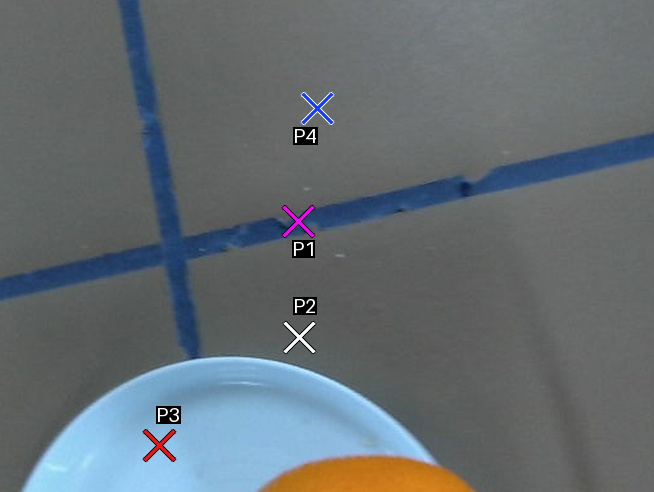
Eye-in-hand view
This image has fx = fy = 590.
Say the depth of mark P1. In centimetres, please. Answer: ~25.5 cm
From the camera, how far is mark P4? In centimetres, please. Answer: ~26.0 cm
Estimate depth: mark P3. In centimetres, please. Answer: ~24.6 cm
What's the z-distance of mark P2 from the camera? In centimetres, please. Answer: ~24.9 cm
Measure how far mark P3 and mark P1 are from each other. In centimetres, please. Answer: ~10.9 cm
